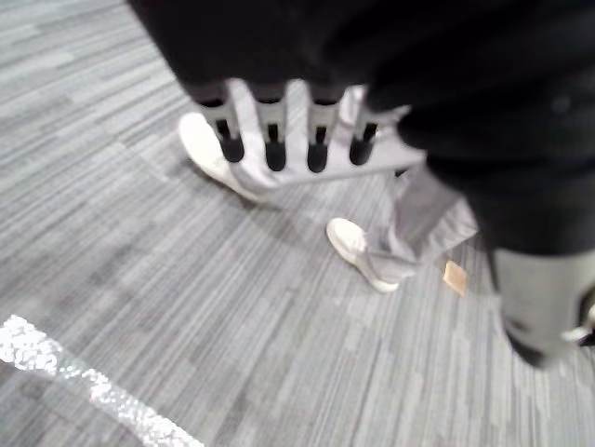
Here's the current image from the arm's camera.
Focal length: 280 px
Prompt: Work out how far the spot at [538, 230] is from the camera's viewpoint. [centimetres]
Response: 9.1 cm

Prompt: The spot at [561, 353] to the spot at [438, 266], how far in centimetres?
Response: 78.5 cm

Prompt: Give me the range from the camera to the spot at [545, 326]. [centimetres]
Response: 12.8 cm

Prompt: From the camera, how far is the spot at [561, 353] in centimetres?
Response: 14.2 cm

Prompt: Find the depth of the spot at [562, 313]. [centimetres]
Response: 11.8 cm

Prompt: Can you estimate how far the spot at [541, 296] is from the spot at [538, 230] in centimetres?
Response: 4.2 cm

